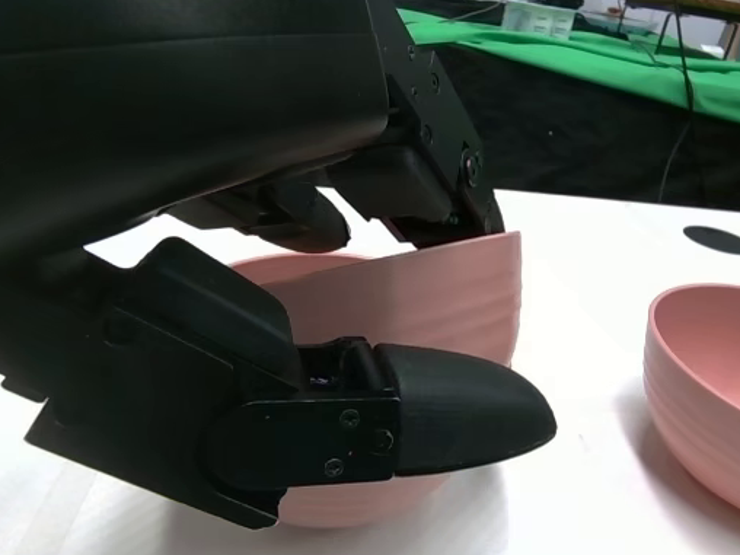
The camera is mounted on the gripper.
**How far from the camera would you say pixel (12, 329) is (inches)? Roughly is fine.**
Approximately 3 inches.

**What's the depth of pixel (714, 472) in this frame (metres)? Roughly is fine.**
Approximately 0.20 metres.

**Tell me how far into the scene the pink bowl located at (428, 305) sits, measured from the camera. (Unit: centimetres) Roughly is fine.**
Approximately 13 centimetres.

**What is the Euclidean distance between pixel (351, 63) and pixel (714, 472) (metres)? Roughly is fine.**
Approximately 0.20 metres.

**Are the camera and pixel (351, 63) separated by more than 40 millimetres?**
Yes.

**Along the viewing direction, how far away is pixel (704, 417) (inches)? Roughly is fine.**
Approximately 7 inches.

